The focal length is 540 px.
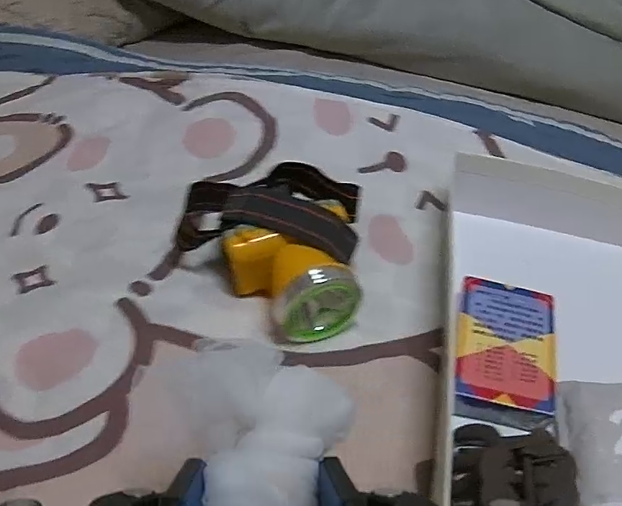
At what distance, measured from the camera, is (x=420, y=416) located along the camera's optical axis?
0.267m

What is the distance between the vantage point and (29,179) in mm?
396

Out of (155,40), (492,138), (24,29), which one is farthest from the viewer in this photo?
(155,40)

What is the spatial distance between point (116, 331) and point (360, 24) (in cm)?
44.4

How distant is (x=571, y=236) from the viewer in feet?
1.255

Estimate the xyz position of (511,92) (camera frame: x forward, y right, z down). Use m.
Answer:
(0.574, 0.232, -0.191)

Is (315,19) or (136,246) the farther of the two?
(315,19)

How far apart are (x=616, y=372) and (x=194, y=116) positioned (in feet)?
1.228

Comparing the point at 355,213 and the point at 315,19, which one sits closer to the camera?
the point at 355,213

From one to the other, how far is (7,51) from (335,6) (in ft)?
1.232

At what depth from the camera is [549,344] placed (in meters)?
0.282

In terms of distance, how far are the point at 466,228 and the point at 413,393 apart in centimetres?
15.0

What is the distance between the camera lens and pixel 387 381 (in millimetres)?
283

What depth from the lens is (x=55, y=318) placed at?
29.3cm

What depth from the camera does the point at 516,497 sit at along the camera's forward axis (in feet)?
0.616

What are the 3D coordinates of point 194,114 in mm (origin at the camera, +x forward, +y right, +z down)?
(442, -97, -121)

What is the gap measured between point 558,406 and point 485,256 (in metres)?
0.126

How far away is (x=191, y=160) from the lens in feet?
1.350

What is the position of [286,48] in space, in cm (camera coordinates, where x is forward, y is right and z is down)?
(61.8, -2.6, -24.9)

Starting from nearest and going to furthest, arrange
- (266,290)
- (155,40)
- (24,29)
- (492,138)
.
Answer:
(266,290)
(492,138)
(24,29)
(155,40)

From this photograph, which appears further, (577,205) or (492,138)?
(492,138)

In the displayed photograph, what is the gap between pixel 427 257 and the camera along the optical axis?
14.13 inches

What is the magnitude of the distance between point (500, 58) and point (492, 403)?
43.7cm
